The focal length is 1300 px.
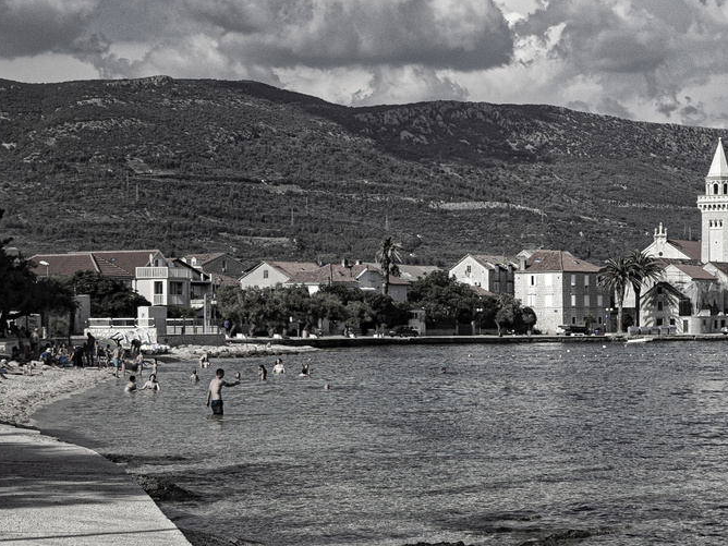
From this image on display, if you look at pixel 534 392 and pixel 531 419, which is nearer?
pixel 531 419

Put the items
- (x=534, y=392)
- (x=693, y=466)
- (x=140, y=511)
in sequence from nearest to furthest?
1. (x=140, y=511)
2. (x=693, y=466)
3. (x=534, y=392)

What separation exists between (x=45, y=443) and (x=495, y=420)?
2089cm

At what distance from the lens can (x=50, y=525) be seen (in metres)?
16.4

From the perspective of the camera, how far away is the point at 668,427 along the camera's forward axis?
43.3m

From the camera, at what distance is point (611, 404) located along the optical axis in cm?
5547

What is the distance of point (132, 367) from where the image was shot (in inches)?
3060

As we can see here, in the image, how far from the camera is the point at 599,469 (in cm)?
3083

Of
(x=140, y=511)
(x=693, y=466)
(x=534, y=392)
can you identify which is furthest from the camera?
(x=534, y=392)

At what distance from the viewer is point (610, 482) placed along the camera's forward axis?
2806cm

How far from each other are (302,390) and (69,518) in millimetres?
46657

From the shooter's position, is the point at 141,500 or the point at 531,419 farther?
the point at 531,419

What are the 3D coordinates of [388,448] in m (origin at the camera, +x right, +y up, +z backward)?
(0.70, -4.79, -35.33)

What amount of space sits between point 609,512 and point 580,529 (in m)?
2.54

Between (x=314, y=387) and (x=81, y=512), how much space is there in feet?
161

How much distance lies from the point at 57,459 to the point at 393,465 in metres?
8.57

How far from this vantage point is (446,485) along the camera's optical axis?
27.3m

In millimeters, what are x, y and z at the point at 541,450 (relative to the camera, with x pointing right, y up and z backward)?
(4919, -4935, -35523)

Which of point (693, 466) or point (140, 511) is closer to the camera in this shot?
point (140, 511)

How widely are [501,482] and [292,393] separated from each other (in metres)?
33.9

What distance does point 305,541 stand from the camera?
65.3 feet

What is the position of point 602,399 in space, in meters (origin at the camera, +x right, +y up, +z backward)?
(11.02, -5.85, -59.00)

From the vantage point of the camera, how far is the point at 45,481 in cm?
2163
